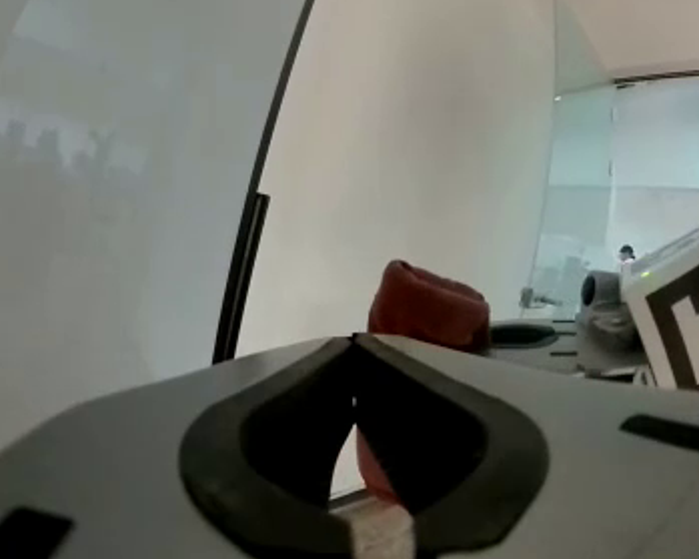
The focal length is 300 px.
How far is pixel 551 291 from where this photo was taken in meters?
1.11

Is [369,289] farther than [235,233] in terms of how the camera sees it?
Yes

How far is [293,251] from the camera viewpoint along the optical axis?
761 mm

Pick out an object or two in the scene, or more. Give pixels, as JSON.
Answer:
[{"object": "cloth", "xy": [431, 307]}]

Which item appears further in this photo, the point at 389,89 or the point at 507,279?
the point at 507,279

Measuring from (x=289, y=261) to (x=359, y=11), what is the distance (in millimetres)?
737

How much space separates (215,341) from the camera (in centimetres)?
34.7

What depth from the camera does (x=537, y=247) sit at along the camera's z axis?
1048mm

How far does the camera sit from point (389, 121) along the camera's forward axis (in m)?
0.76

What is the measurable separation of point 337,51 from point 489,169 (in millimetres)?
620

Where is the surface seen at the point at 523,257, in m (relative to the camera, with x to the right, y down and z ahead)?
(0.634, -0.054, 1.029)

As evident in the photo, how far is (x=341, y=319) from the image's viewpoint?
87.5 cm

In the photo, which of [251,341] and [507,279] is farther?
[507,279]

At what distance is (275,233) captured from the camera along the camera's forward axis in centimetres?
73.0

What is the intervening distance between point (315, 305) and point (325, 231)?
203 mm

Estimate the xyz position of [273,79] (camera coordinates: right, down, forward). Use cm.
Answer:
(-8.8, -22.0, 28.1)

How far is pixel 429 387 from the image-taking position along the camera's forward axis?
80 millimetres

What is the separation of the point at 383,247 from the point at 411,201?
157mm
